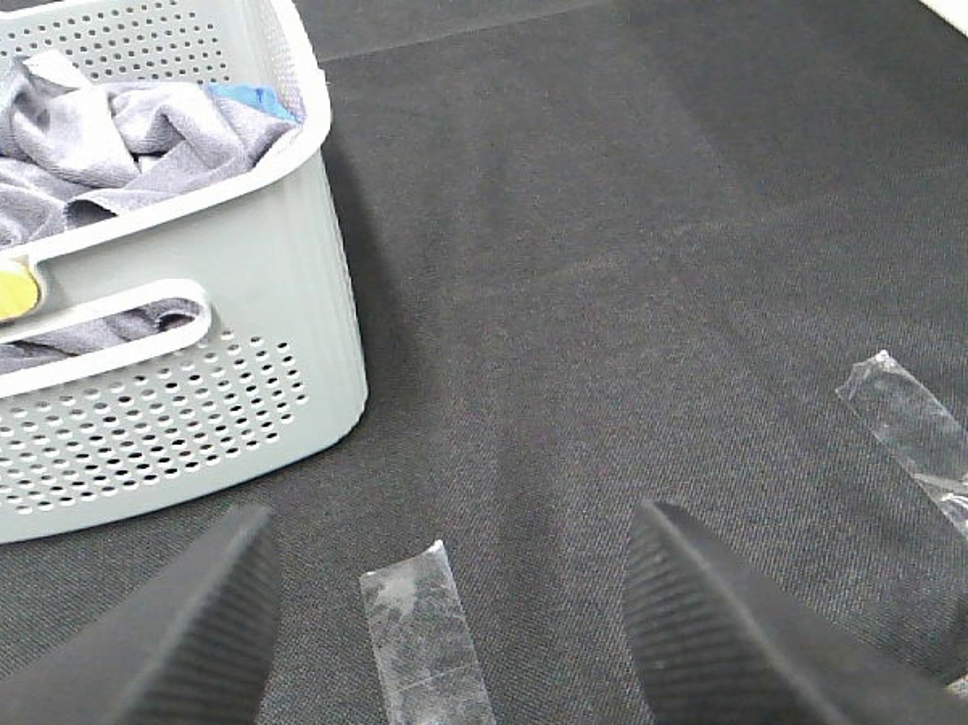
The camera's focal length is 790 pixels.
In a straight line, how far is the greyish-lavender towel at 100,145 from the fingertips? Use a full sentence.
=> Distance from the claw tips to the greyish-lavender towel at 100,145 is estimated at 17.5 in.
How far does the grey perforated basket at 181,405 sit to either side of the jaws? Use a full sentence.
=> The sideways correction needed to align the end effector with the grey perforated basket at 181,405 is 4.7 in left.
i need the depth for the grey perforated basket at 181,405
Use a full sentence.
=> In this image, the depth of the grey perforated basket at 181,405 is roughly 14.3 in.
